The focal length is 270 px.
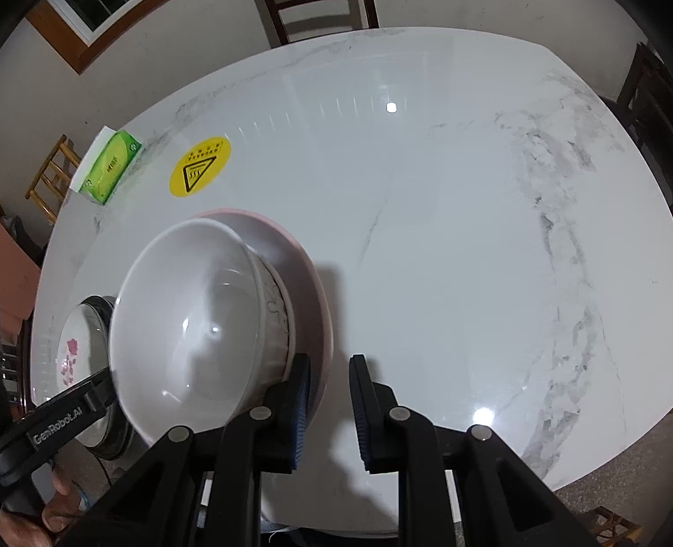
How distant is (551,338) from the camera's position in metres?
0.15

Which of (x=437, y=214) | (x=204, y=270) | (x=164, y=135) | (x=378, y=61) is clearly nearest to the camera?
(x=204, y=270)

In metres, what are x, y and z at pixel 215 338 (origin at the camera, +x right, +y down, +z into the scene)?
(-0.072, 0.038, 0.145)

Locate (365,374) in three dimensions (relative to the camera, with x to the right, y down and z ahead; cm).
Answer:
(1.1, 3.8, 9.6)

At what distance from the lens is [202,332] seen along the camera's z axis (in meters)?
0.14

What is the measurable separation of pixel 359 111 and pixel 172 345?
0.937ft

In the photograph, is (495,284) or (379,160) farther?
(379,160)

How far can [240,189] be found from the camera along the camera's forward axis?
25.4 centimetres

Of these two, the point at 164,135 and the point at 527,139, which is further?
the point at 164,135

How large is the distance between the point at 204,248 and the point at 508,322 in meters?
0.20

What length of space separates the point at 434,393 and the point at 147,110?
75.8cm

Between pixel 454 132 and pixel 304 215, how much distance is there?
0.580 feet

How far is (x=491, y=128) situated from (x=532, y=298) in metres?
0.18

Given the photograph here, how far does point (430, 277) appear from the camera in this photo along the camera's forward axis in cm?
18.8

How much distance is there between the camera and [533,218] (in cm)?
18.6

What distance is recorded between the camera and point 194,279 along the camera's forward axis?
140mm

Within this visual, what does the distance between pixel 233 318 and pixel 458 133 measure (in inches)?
10.36

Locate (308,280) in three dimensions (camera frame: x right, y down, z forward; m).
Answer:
(-0.012, 0.003, 0.118)

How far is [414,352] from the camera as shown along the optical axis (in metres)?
0.17

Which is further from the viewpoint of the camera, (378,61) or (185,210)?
(378,61)

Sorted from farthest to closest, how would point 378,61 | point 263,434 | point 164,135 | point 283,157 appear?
point 164,135 > point 378,61 > point 283,157 > point 263,434

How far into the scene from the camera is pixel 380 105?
26.1 centimetres

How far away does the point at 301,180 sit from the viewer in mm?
241
